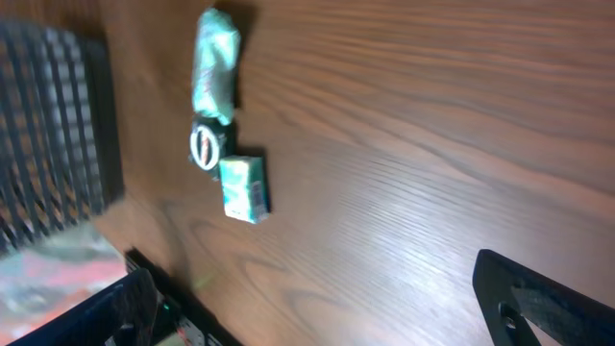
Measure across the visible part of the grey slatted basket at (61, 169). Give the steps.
Actual size ≈ 34.2 cm
Edge pixels: (61, 30), (61, 229)
Size in the image = 229 - 30 = 199 px
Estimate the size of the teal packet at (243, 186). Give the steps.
Actual size ≈ 7.5 cm
Edge pixels: (240, 157), (247, 221)
Size in the image = sqrt((247 - 240)^2 + (221 - 157)^2) = 64 px
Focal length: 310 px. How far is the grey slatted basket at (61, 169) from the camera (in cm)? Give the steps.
Distance from the camera = focal length * actual size / size in the image = 310 * 34.2 / 199 = 53.3 cm
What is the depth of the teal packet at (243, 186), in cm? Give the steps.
Distance from the camera = focal length * actual size / size in the image = 310 * 7.5 / 64 = 36.3 cm
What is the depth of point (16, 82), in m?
0.446
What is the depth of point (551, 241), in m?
0.213
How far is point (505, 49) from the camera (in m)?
0.202
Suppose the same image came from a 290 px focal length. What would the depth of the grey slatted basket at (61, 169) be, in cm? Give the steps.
Distance from the camera = focal length * actual size / size in the image = 290 * 34.2 / 199 = 49.8 cm
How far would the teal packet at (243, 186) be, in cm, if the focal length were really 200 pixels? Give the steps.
Distance from the camera = focal length * actual size / size in the image = 200 * 7.5 / 64 = 23.4 cm
